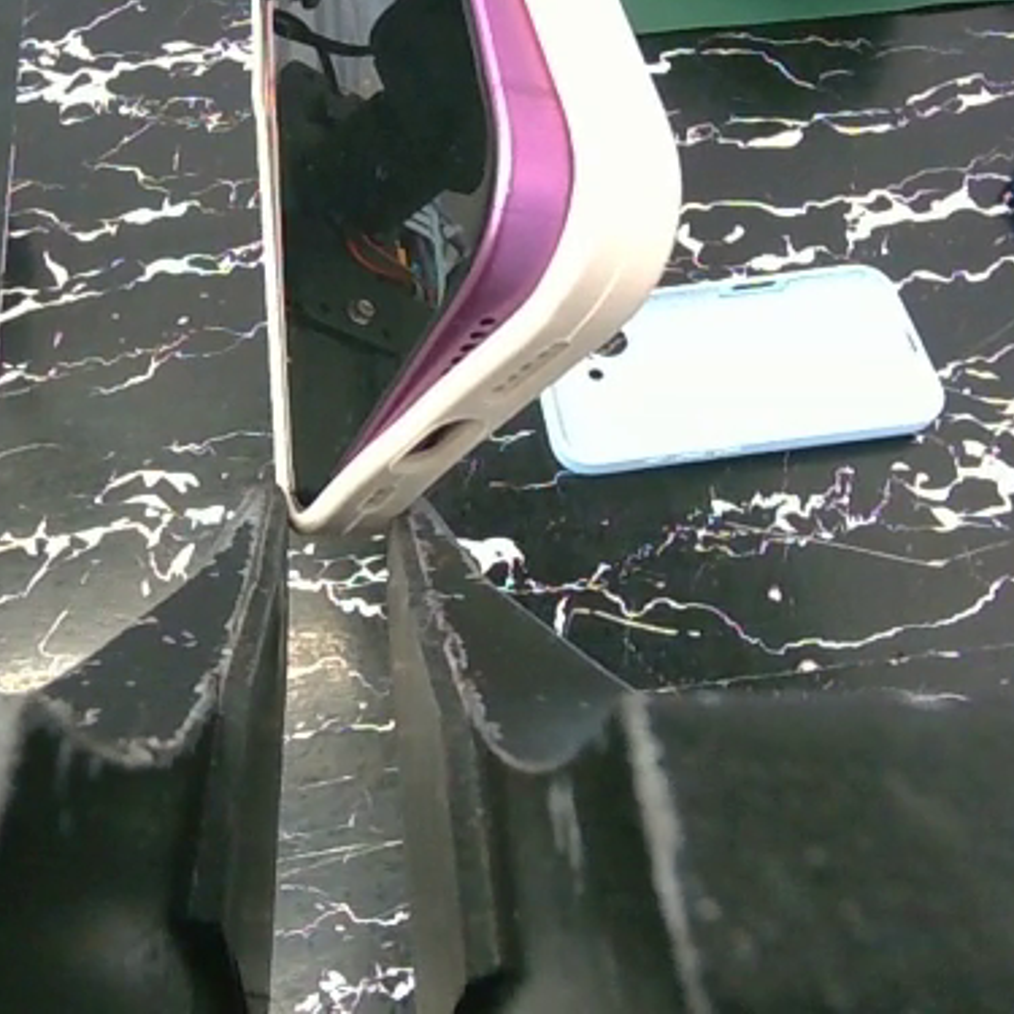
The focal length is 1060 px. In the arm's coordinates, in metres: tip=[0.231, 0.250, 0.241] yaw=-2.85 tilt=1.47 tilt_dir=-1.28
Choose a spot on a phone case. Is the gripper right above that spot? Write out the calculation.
Phone case: pixel (601, 271)
Going straight down, the gripper lands at: (338, 514)
Gap right in the picture ≈ 0.026 m
Gap up in the picture ≈ -0.008 m (as if seen from straight overhead; perspective puts the point's pixel above the landing spot)
Picture right, in the arm's axes = (cos(yaw), sin(yaw)) = (cos(-2.85), sin(-2.85)) = (-0.958, -0.287)
Picture up, in the arm's axes = (-sin(yaw), cos(yaw)) = (0.287, -0.958)
Move = gap right × picture right + gap up × picture up = 0.026 × (-0.958, -0.287) + (-0.008) × (0.287, -0.958) = (-0.027, 0.000) m
Goal = tip + move = (0.231, 0.250) + (-0.027, 0.000) = (0.204, 0.250) m
Length of the move = √((-0.027)² + 0.000²) = 0.027 m
Lined up (within 0.02 m)? 0.027 ≥ 0.02, so no
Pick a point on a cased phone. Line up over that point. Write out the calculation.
Cased phone: pixel (734, 366)
Going straight down, the gripper lands at: (338, 514)
Gap right in the picture ≈ 0.150 m
Gap up in the picture ≈ 0.173 m
Picture right, in the arm's axes = (cos(yaw), sin(yaw)) = (cos(-2.85), sin(-2.85)) = (-0.958, -0.287)
Picture up, in the arm's axes = (-sin(yaw), cos(yaw)) = (0.287, -0.958)
Move = gap right × picture right + gap up × picture up = 0.150 × (-0.958, -0.287) + 0.173 × (0.287, -0.958) = (-0.094, -0.209) m
Goal = tip + move = (0.231, 0.250) + (-0.094, -0.209) = (0.137, 0.041) m
Length of the move = √((-0.094)² + (-0.209)²) = 0.229 m
Lined up before moving (within 0.02 m)? 0.229 ≥ 0.02, so no
